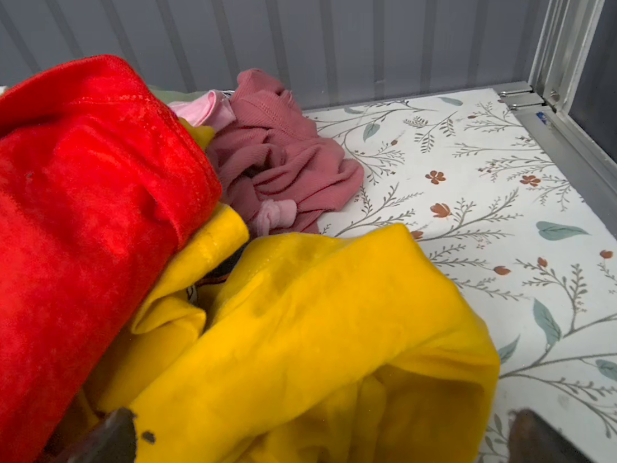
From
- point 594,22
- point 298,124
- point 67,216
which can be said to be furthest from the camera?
point 594,22

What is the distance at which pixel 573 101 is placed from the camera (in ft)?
1.37

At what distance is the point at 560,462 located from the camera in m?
0.08

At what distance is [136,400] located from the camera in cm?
14.2

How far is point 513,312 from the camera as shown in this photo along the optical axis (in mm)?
225

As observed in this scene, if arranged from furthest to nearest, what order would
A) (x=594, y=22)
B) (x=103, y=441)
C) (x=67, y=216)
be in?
(x=594, y=22)
(x=67, y=216)
(x=103, y=441)

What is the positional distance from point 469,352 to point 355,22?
356mm

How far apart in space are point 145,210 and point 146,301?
31mm

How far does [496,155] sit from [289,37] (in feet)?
0.82

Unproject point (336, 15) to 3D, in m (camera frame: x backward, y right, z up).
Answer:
(-0.398, 0.031, 0.219)

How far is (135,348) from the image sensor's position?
148mm

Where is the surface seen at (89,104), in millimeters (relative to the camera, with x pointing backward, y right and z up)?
(-159, -91, 50)

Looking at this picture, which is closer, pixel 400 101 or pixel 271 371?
pixel 271 371

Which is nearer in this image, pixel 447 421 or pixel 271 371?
pixel 271 371

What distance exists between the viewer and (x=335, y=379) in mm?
137

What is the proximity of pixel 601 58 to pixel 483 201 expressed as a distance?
0.740 ft

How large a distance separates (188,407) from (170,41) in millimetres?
396

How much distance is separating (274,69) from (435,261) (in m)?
0.30

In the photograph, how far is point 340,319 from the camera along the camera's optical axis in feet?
0.47

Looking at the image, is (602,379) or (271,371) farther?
(602,379)

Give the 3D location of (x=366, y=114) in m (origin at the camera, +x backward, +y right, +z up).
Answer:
(-0.405, 0.064, 0.120)

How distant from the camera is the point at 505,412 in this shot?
0.19 meters

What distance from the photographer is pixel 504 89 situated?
0.43 meters
